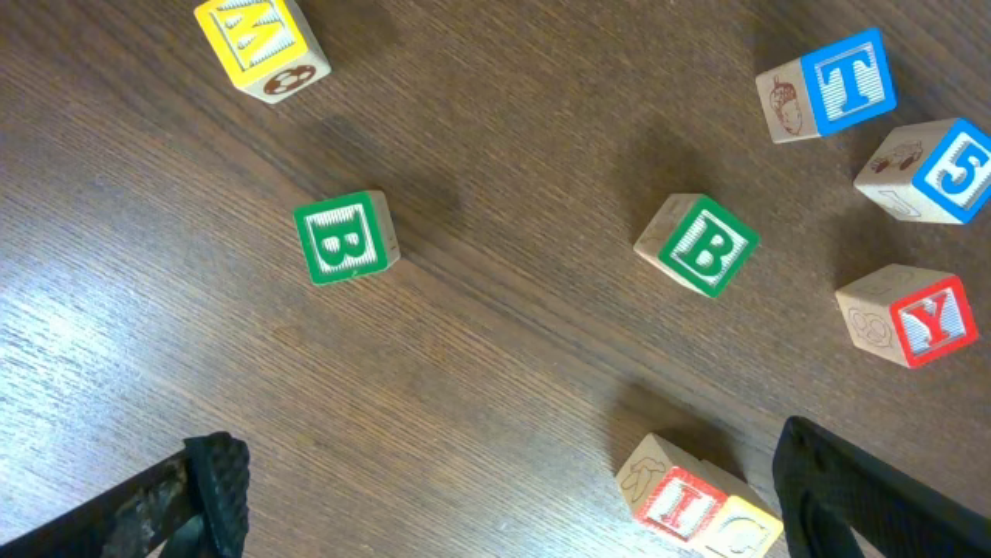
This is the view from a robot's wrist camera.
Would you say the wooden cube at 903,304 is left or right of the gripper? Right
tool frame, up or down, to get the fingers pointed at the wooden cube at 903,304 Down
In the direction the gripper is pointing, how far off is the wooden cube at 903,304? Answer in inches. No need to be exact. Roughly 4 in
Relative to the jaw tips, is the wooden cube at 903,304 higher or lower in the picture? Higher
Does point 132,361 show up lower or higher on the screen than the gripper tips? Higher
